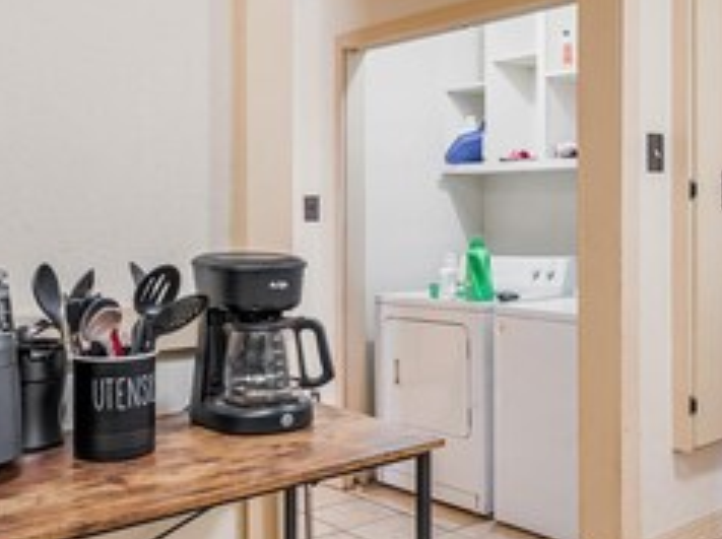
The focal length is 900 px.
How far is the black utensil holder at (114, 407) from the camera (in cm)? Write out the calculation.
Opposite edges: (112, 355), (112, 462)
True size ≈ 17.3 cm
Apparent size = 462 − 355 = 107 px
Depth = focal length × true size ÷ apparent size = 900 × 17.3 ÷ 107 = 145.5 cm
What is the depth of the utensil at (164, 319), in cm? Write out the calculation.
Opposite edges: (134, 306), (208, 306)
True size ≈ 13.2 cm
Apparent size = 208 − 134 = 74 px
Depth = focal length × true size ÷ apparent size = 900 × 13.2 ÷ 74 = 160.5 cm
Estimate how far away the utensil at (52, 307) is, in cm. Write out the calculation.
Opposite edges: (37, 265), (64, 340)
True size ≈ 13.7 cm
Apparent size = √((64 − 37)² + (340 − 265)²) = 80 px
Depth = focal length × true size ÷ apparent size = 900 × 13.7 ÷ 80 = 154.1 cm
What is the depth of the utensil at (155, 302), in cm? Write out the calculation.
Opposite edges: (153, 267), (154, 349)
True size ≈ 15.1 cm
Apparent size = √((154 − 153)² + (349 − 267)²) = 82 px
Depth = focal length × true size ÷ apparent size = 900 × 15.1 ÷ 82 = 165.7 cm
